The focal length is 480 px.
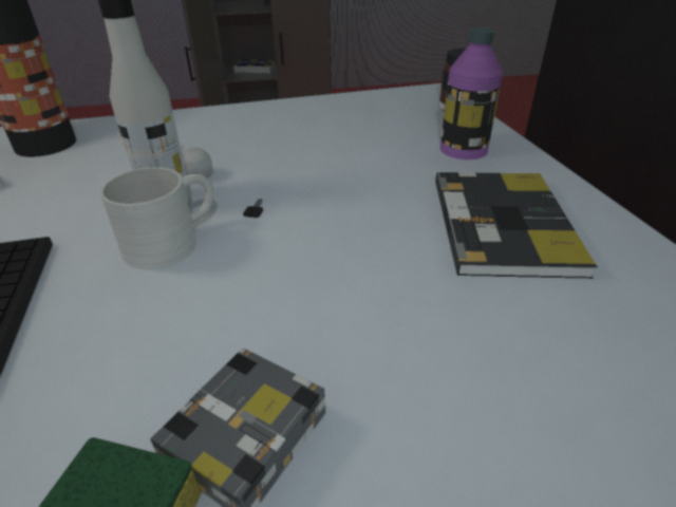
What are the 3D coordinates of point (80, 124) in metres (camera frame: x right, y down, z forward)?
(-0.435, -0.219, 0.815)

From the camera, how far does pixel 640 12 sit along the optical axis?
765 mm

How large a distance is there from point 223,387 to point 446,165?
465 mm

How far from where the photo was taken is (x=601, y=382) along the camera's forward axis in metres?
0.377

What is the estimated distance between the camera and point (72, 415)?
0.359 meters

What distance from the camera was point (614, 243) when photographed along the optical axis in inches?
20.67

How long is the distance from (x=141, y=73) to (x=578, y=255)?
48.0 cm

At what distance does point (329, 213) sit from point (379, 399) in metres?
0.269

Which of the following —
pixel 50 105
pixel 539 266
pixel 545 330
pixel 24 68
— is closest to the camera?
pixel 545 330

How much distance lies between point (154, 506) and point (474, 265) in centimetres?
34.2

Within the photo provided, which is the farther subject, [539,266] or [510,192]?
[510,192]

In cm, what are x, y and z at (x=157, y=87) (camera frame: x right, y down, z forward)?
(-19.0, -17.5, 50.8)

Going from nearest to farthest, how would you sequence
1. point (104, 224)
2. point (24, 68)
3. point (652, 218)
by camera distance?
point (104, 224), point (24, 68), point (652, 218)

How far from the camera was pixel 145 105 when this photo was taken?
50.2 cm

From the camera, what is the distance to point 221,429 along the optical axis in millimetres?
314

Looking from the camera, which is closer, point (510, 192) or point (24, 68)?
point (510, 192)

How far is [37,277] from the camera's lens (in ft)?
1.576

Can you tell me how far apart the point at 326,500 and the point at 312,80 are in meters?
2.272

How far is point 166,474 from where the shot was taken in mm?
283

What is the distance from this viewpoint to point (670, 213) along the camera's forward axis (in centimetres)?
77.3

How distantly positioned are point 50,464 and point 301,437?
17.2 cm

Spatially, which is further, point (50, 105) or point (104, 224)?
point (50, 105)

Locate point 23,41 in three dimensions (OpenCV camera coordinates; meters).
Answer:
(-0.416, -0.281, 0.639)
